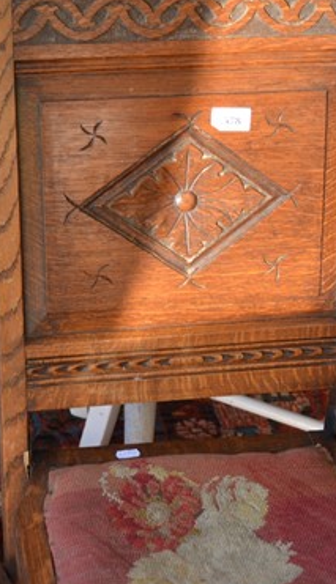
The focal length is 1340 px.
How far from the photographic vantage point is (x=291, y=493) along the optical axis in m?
1.37

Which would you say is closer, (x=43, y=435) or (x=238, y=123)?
(x=238, y=123)

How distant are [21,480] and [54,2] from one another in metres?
0.49

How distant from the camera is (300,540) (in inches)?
51.4

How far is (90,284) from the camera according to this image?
4.61 feet

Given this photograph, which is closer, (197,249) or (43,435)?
(197,249)

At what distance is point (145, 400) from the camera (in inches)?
56.9

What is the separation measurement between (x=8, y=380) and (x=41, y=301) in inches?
3.5

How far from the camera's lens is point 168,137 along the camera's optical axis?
1379 millimetres

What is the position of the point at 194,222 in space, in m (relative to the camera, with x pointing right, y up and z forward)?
(0.03, 0.07, 1.41)

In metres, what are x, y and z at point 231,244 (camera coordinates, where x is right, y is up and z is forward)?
(0.07, 0.05, 1.43)

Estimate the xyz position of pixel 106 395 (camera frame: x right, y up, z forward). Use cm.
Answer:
(-7, -11, 144)

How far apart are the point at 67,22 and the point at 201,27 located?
134mm

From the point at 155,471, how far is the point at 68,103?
1.27 feet

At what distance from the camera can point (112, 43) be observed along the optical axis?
4.37 feet

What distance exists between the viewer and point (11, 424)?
1414mm

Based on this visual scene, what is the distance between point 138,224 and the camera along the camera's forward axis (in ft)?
4.60

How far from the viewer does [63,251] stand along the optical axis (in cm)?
139

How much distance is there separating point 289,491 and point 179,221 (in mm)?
305

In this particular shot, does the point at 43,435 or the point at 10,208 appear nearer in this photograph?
the point at 10,208

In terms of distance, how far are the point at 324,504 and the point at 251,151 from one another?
372 mm
